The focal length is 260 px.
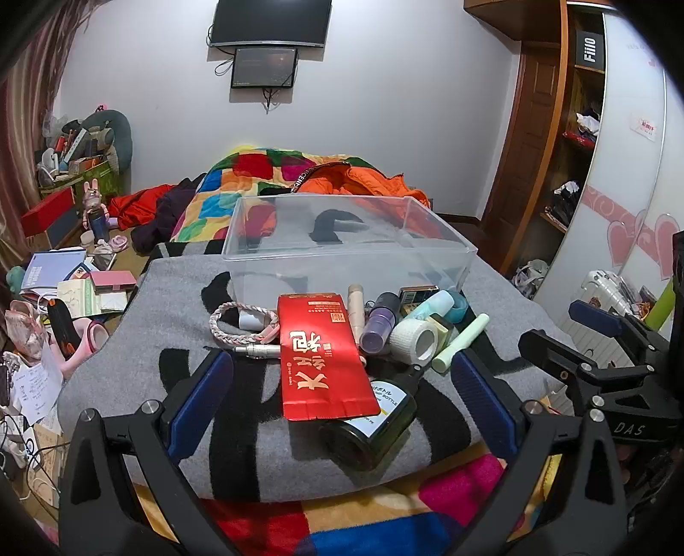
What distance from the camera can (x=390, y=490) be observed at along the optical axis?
0.507 ft

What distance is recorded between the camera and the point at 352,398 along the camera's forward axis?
0.138 metres

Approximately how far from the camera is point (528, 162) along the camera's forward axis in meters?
1.640

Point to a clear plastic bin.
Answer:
[449, 252]

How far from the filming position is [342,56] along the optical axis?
130.0cm

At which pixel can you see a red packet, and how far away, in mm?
[321,355], 173 mm

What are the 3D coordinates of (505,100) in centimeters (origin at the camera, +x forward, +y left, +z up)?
(167.5, -151.1, 162.7)

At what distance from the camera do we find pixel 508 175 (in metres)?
1.901

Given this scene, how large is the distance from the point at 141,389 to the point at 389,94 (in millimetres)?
2034

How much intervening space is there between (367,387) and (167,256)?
1.085 feet

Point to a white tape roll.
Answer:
[415, 338]

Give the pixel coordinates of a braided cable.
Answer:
(231, 325)

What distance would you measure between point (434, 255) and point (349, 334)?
0.130m

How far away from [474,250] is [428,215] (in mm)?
97

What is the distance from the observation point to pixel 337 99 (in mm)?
1503

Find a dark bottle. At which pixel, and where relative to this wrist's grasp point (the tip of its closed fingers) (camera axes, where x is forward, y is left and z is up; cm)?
[368,432], offset (-1.1, -1.4, -4.7)

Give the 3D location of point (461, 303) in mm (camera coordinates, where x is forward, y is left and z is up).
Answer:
(277, -135, -32)

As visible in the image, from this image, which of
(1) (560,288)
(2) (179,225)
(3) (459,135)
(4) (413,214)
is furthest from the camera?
(3) (459,135)

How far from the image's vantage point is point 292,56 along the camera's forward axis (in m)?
1.179

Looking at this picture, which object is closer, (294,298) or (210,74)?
(294,298)

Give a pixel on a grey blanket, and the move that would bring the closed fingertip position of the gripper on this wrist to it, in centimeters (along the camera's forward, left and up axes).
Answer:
[128, 364], offset (3.9, 19.4, -4.5)

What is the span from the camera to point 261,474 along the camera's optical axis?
0.124 metres

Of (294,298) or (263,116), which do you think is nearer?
(294,298)
